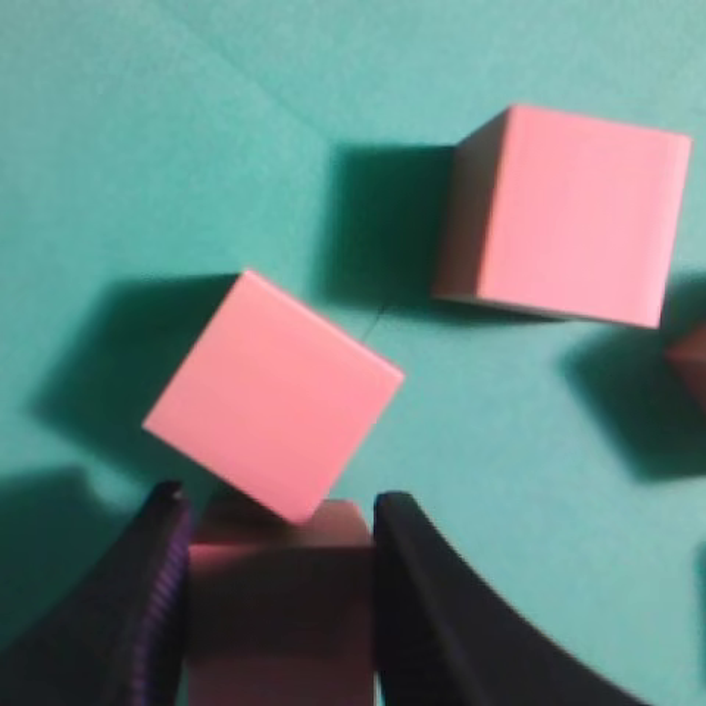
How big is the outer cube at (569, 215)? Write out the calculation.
Actual size: about 3.7 cm
Edge pixels: (451, 196), (673, 232)
Apparent size = sqrt((673 - 451)^2 + (232 - 196)^2) = 225 px
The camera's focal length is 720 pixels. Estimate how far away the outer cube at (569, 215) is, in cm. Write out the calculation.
Distance from the camera = focal length * actual size / apparent size = 720 * 3.7 / 225 = 11.8 cm
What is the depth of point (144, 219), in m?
0.139
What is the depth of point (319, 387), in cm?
11.2
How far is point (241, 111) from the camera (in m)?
0.139
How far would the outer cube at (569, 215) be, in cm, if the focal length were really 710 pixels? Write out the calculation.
Distance from the camera = focal length * actual size / apparent size = 710 * 3.7 / 225 = 11.7 cm
